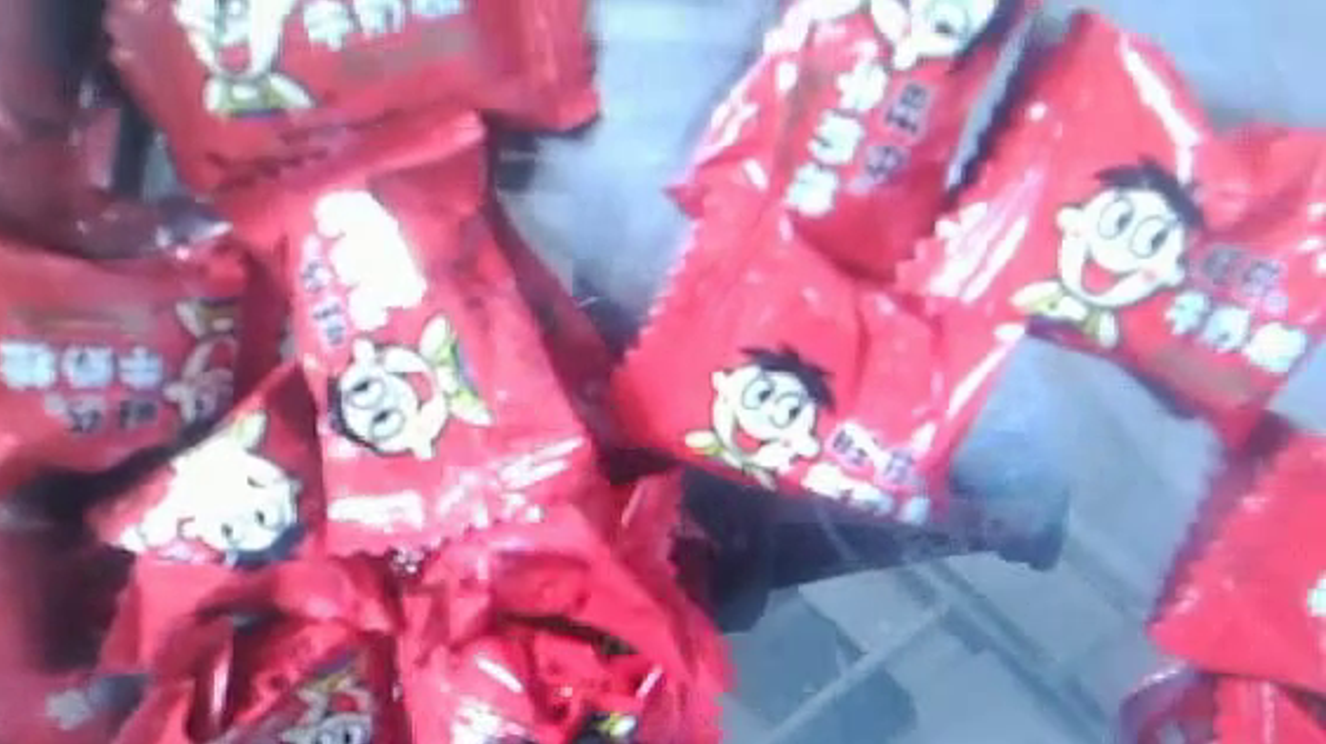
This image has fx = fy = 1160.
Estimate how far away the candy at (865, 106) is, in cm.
10.8
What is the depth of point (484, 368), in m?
0.112
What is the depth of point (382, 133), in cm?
10.8
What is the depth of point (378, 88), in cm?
10.6
